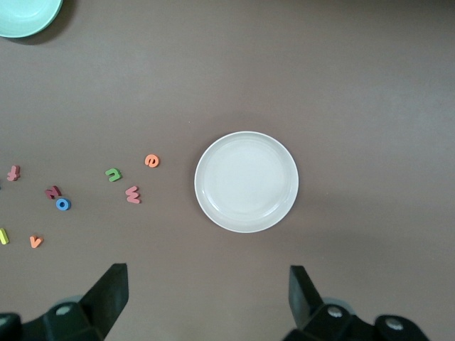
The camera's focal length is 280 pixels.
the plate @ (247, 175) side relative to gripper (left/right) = right
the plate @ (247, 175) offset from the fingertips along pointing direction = 38.2 centimetres
